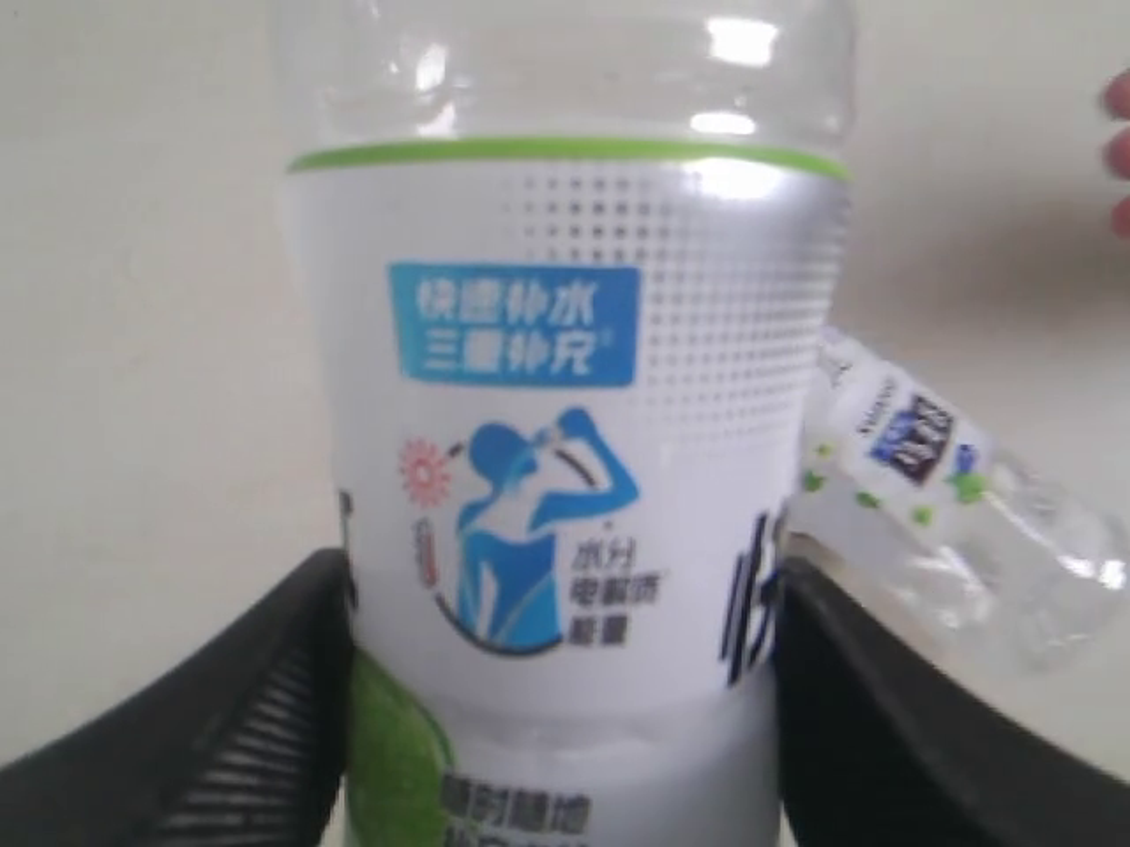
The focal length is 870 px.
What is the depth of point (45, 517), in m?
0.314
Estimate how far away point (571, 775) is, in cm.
7.9
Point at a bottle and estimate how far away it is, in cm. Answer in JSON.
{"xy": [1010, 569], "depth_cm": 25.8}
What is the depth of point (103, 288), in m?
0.332
